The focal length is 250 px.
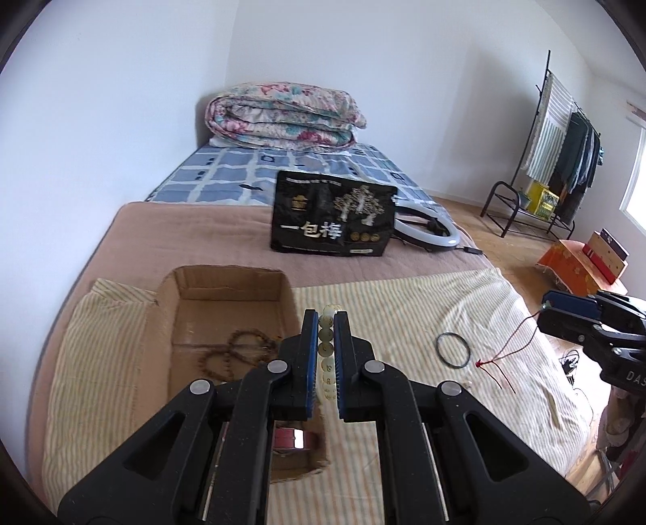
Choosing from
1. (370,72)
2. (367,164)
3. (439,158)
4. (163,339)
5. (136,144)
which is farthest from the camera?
(439,158)

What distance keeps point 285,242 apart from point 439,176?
1.801 meters

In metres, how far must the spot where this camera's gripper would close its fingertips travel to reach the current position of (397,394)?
0.070

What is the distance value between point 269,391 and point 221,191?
0.674 m

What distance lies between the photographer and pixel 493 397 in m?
0.273

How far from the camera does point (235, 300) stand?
0.345 metres

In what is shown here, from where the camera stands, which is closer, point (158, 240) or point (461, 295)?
point (158, 240)

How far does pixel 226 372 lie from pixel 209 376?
2.2cm

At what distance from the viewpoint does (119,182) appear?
0.427m

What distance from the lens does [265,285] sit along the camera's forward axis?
1.118 feet

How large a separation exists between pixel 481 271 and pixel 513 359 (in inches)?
9.95

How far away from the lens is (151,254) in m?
0.385

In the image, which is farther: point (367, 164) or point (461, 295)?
point (367, 164)

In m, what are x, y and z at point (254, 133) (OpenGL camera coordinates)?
(-0.307, 0.542, -0.988)

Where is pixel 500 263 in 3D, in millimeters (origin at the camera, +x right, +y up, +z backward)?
(1113, -52, -1282)

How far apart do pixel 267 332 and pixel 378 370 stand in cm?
26.3

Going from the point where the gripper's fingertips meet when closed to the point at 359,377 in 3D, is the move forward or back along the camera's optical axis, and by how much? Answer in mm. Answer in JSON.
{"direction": "back", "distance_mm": 53}

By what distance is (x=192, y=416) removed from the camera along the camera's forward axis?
5.2 cm

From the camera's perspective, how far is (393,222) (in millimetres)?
473

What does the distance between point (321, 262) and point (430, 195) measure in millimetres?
1785

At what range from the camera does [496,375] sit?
1.002 feet

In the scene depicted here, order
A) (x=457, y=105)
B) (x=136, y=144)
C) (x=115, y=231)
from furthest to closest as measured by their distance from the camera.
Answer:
(x=457, y=105)
(x=136, y=144)
(x=115, y=231)

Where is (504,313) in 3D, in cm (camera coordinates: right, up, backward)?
(38.9, -12.6, -42.4)

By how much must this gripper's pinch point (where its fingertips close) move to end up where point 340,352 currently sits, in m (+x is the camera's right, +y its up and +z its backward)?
(0.007, -0.002, 0.041)

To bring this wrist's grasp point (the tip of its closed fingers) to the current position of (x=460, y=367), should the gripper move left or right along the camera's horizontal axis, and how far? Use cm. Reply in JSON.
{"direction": "right", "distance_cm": 21.2}

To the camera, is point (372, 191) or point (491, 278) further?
point (491, 278)

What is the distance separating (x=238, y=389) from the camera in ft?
0.233
